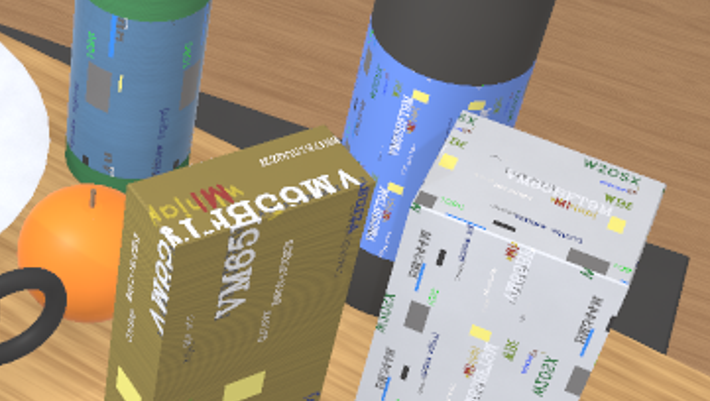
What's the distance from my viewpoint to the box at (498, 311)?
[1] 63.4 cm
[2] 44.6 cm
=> 1
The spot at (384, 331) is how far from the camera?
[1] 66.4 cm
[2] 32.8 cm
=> 1
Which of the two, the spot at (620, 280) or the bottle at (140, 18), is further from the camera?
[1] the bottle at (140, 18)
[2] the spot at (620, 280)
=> 1
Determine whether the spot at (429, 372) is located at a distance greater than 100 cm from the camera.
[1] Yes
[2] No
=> 2
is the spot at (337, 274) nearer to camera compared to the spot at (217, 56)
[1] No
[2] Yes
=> 2
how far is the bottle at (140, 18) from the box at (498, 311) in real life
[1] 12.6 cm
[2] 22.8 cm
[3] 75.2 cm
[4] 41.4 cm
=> 2
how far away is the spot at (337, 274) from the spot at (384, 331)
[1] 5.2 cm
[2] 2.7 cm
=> 1
